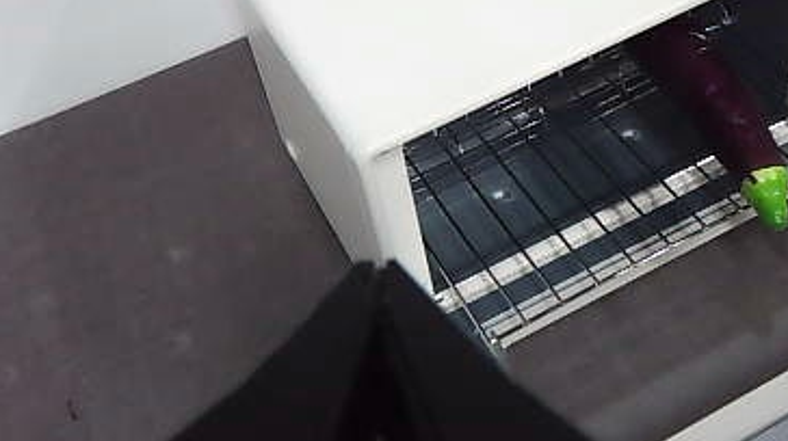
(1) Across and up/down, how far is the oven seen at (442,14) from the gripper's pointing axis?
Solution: right: 3.4cm / down: 6.8cm
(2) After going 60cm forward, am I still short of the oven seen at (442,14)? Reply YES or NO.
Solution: NO
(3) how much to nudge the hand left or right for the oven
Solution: right: 3.4cm
